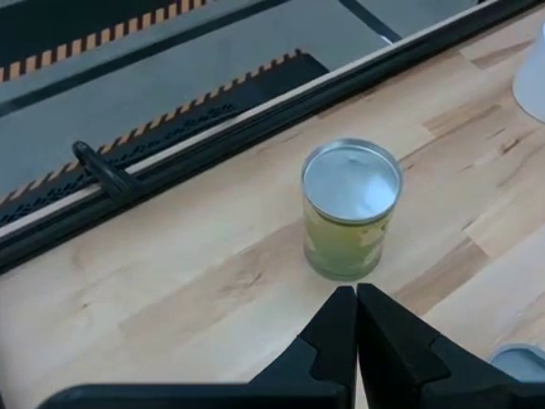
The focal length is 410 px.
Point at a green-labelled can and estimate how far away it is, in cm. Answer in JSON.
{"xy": [352, 171], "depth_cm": 27.8}
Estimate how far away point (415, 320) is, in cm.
8.2
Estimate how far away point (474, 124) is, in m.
0.43
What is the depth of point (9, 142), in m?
1.53
